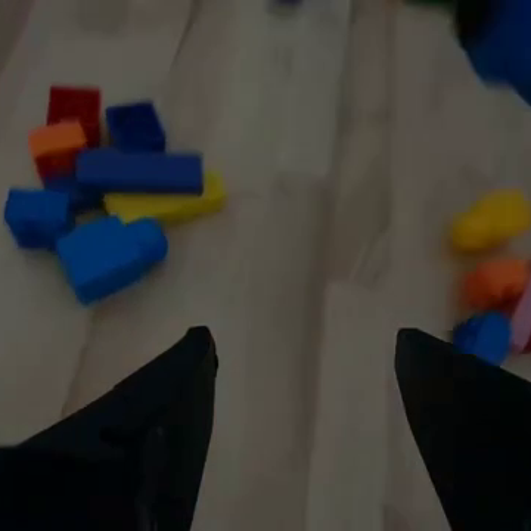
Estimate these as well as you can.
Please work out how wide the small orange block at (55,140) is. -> Close to 3.0 cm.
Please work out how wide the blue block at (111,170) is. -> Close to 2.5 cm.
